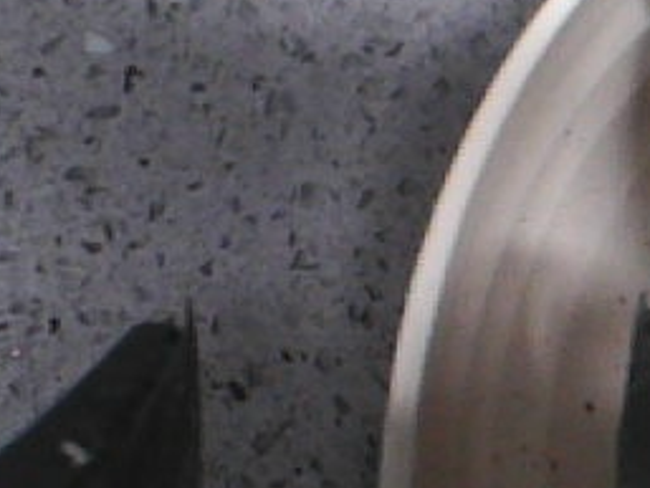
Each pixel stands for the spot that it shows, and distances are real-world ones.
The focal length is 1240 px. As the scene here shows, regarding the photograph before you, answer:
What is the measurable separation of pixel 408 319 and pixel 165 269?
0.037m

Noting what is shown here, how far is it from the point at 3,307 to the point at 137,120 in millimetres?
27

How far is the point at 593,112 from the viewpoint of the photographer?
0.159 metres

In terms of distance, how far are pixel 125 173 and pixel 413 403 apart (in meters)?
0.049

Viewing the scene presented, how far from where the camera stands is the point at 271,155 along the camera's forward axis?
0.519ft

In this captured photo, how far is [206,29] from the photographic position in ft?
0.519

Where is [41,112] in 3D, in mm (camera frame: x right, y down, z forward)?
(-34, -16, 153)

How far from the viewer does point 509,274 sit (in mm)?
155

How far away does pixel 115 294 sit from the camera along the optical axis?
0.153m

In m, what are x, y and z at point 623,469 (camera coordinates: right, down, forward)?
(0.028, 0.021, 0.117)

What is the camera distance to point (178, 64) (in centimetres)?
15.7

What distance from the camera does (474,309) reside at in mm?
149

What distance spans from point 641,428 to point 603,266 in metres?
0.053

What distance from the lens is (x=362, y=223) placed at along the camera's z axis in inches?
6.29

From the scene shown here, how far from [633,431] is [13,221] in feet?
0.254

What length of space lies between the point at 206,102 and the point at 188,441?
0.055 metres

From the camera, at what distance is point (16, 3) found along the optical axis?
0.154 m

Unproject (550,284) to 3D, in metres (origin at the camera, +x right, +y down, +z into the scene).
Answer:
(0.029, 0.005, 0.159)
